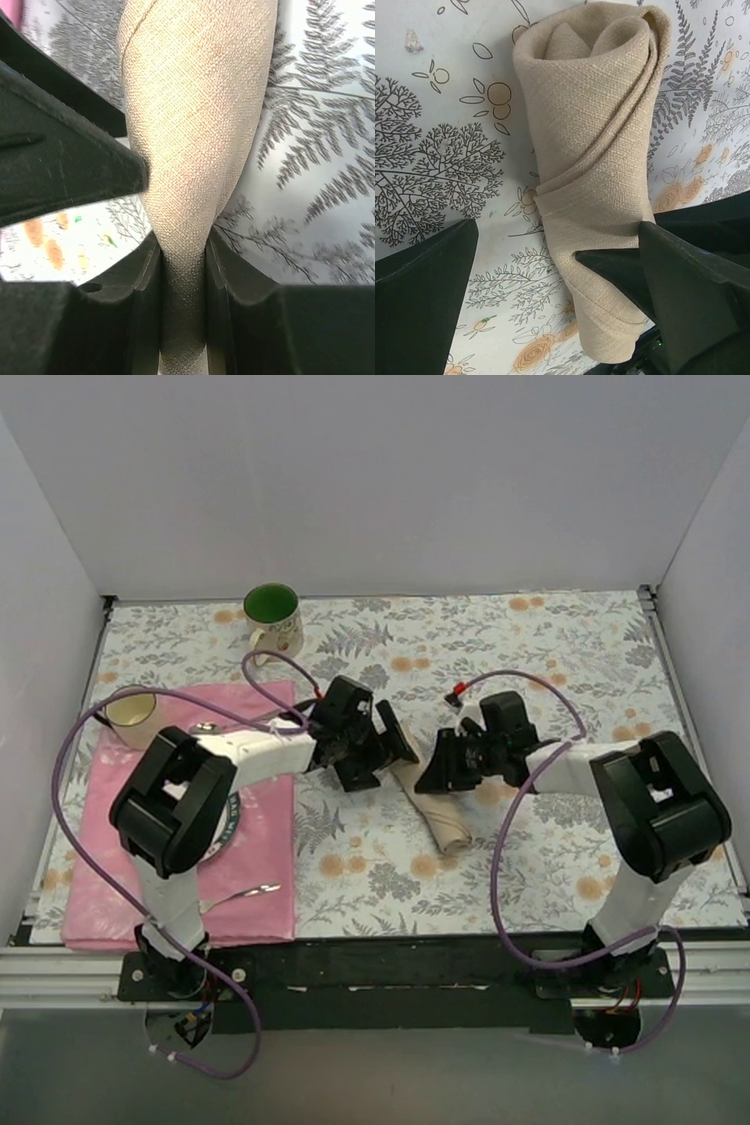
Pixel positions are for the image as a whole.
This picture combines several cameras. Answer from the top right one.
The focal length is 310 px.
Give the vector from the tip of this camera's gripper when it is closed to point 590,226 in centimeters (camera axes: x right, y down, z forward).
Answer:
(1.7, 0.0, 0.5)

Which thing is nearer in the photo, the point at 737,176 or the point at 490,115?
the point at 490,115

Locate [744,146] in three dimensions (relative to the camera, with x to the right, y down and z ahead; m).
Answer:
(0.193, -0.043, 0.325)

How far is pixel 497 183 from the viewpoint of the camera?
14.8 cm

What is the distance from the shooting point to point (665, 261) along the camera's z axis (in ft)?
0.367

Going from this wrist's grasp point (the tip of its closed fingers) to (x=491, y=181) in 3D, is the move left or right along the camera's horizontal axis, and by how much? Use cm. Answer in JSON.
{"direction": "left", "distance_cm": 3.1}

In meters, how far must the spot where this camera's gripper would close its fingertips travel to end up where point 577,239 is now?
0.021

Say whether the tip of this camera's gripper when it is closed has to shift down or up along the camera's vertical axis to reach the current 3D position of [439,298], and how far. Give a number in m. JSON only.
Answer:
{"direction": "down", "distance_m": 0.019}

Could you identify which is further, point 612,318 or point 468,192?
point 612,318

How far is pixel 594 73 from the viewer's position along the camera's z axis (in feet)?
0.345

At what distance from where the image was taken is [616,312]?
0.204m

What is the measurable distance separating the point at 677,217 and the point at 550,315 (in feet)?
0.434

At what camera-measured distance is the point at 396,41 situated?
0.097 meters

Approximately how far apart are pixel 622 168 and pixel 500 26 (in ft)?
0.237

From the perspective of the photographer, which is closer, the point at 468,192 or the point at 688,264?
the point at 688,264

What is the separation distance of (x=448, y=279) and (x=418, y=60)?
0.078 m

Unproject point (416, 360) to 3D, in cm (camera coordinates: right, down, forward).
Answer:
(-4.3, 5.1, 8.8)

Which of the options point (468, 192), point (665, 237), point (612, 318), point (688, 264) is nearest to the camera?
point (688, 264)

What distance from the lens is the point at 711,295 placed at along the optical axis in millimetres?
78

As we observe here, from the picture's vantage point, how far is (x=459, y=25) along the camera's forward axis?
0.106 metres

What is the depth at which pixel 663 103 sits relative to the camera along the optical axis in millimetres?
199

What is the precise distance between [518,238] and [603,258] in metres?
0.049

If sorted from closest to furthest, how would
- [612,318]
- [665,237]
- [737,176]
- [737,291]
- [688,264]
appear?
[737,291], [688,264], [665,237], [612,318], [737,176]

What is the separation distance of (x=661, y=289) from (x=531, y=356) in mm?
189

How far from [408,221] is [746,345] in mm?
125

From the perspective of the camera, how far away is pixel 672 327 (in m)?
0.105

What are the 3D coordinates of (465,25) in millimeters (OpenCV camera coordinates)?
(-34, -57, 107)
